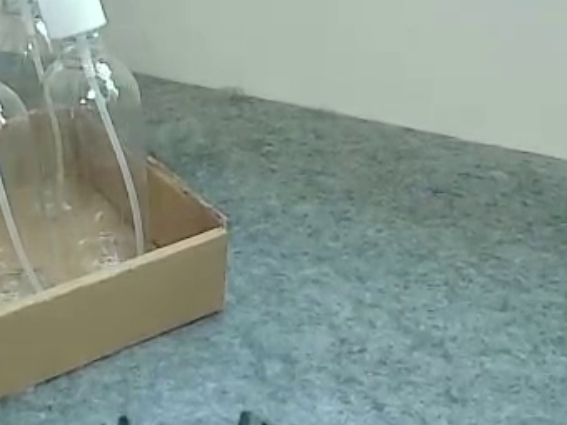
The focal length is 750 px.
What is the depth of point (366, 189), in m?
0.395
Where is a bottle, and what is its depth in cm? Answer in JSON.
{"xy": [90, 90], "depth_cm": 28.8}
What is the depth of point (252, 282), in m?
0.335
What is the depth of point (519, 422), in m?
0.268
